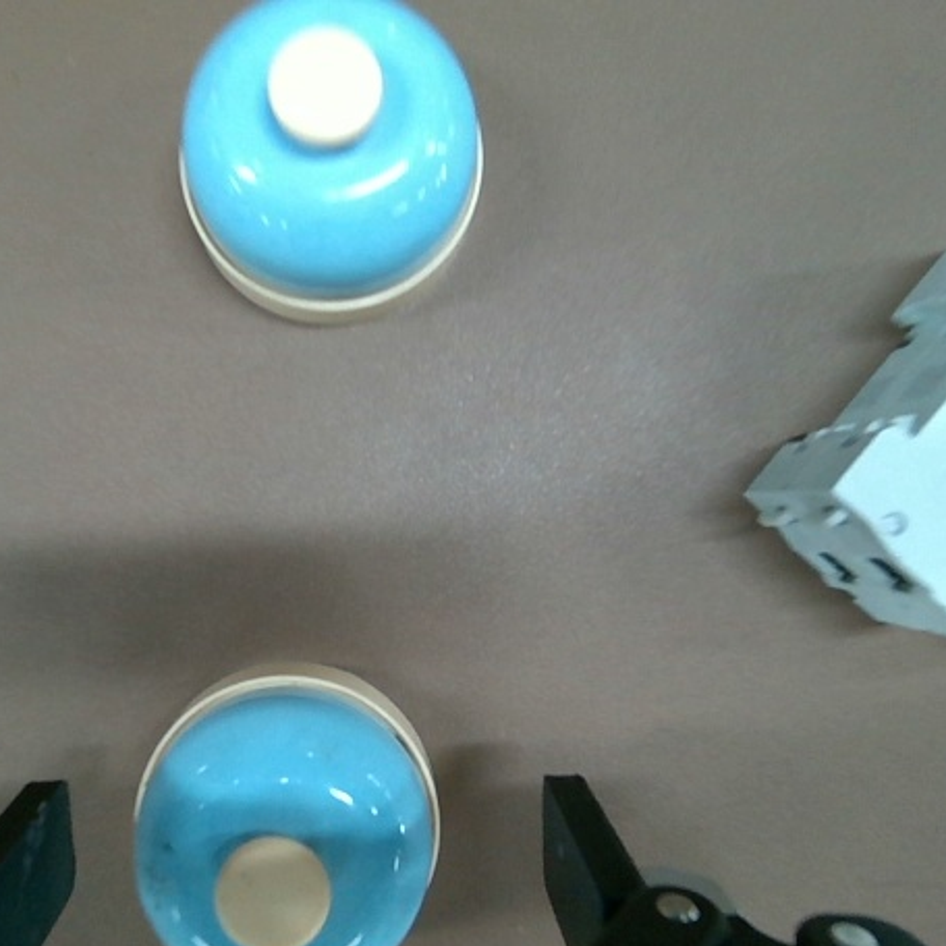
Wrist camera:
The left/right displacement of the white breaker-like block relative to the tool tip is 11 cm right.
In the gripper's own frame, the white breaker-like block's up/down displacement from the approach line is 6 cm up.
